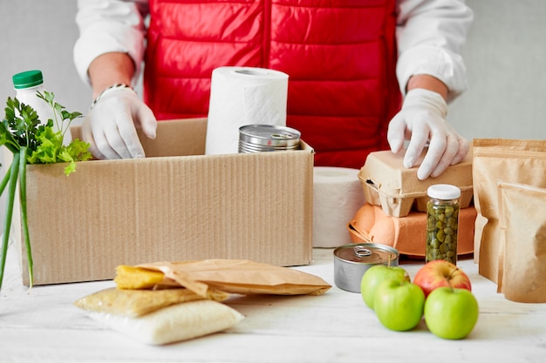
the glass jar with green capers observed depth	155 centimetres
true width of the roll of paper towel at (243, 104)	12 centimetres
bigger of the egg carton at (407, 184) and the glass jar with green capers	the egg carton
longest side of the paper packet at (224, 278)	27 centimetres
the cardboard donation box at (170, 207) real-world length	40 centimetres
